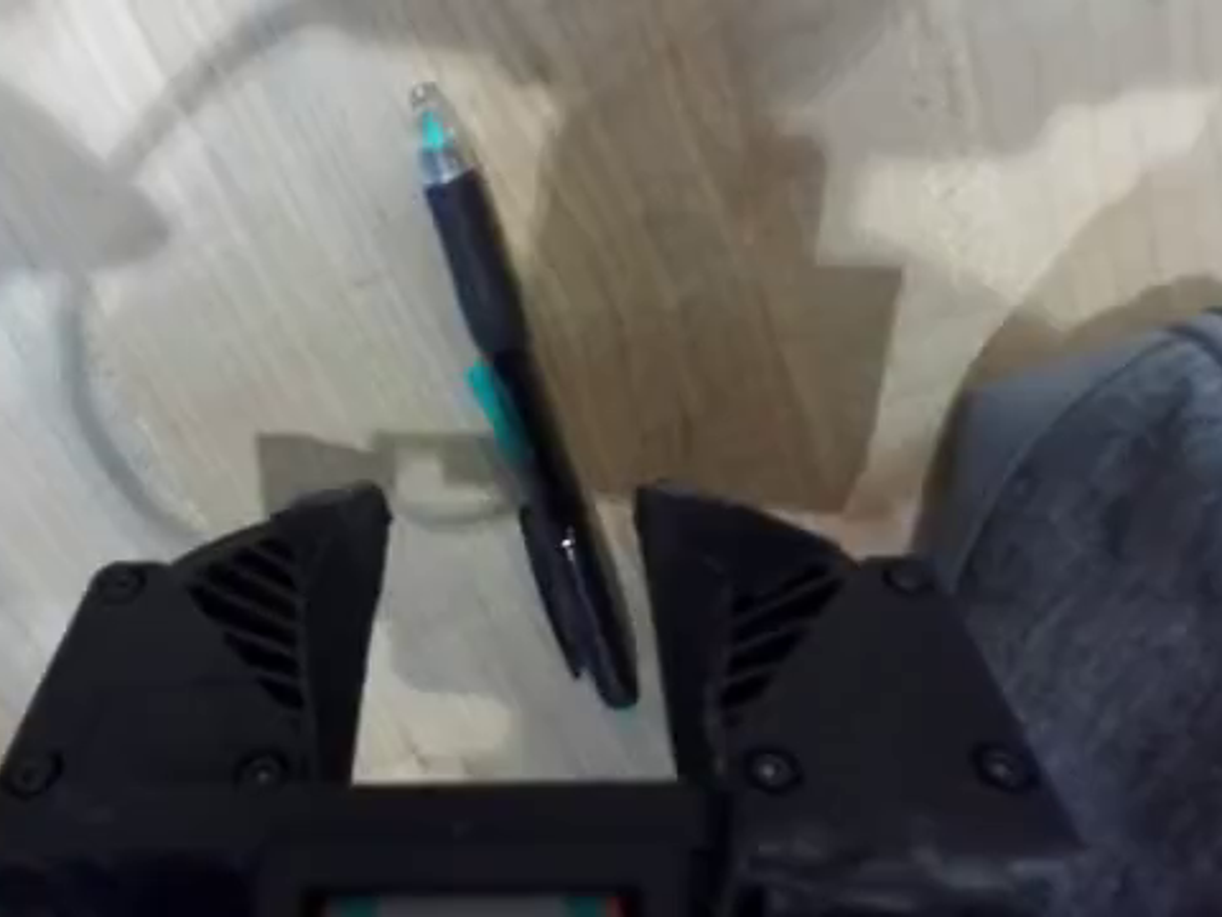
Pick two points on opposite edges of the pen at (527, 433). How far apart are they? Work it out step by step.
True size ≈ 14.3 cm
Edges: (418, 86), (614, 706)
Size in the image = √((614 − 418)² + (706 − 86)²) = 650 px
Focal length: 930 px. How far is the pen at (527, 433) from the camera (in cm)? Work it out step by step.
Distance = focal length × true size ÷ size in the image = 930 × 14.3 ÷ 650 = 20.5 cm
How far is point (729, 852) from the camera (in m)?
0.100
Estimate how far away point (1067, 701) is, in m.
0.158
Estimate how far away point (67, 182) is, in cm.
19.0
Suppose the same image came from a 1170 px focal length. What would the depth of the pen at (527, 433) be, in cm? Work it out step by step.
Distance = focal length × true size ÷ size in the image = 1170 × 14.3 ÷ 650 = 25.7 cm
